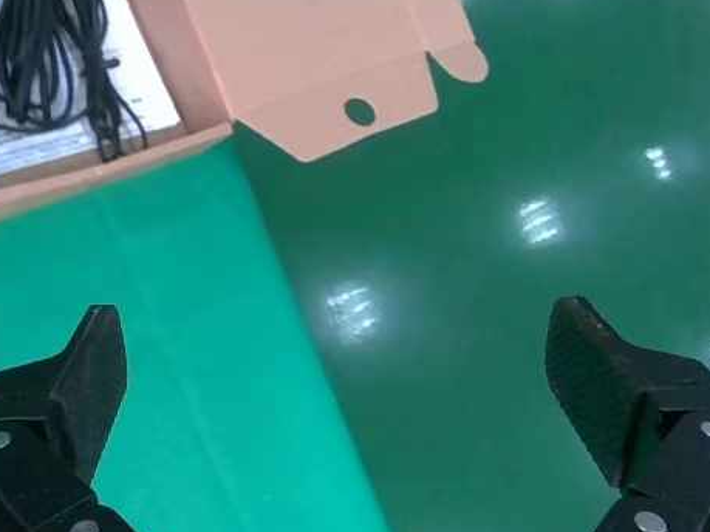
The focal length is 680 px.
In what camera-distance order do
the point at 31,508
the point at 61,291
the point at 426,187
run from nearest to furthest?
the point at 31,508, the point at 61,291, the point at 426,187

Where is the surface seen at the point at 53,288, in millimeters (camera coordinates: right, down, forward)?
(-181, 13, 389)

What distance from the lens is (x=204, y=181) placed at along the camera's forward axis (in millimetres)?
467

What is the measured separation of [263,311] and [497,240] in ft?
0.87

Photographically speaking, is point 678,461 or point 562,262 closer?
point 678,461

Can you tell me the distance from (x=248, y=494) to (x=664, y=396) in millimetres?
371

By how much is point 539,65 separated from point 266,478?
516mm

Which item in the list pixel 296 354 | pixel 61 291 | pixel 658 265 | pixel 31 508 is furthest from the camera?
pixel 658 265

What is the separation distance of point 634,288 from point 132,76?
22.80 inches

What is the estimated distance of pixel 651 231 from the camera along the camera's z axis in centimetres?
81.3

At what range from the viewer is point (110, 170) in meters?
0.39

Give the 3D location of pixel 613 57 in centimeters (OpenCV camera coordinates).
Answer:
(30.0, -24.4, 82.8)

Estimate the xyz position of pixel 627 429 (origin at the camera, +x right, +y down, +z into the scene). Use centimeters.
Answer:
(4.7, 2.8, 12.0)

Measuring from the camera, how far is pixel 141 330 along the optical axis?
1.371 feet

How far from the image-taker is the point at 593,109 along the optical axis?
781mm

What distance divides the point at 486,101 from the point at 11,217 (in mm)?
455

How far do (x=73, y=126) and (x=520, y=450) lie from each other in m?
0.46

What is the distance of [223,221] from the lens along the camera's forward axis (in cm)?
47.0

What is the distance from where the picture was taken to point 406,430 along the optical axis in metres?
0.54

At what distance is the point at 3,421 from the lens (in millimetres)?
98

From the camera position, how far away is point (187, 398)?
428 mm

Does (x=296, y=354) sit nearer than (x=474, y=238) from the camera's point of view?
Yes

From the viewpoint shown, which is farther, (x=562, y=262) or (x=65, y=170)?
(x=562, y=262)
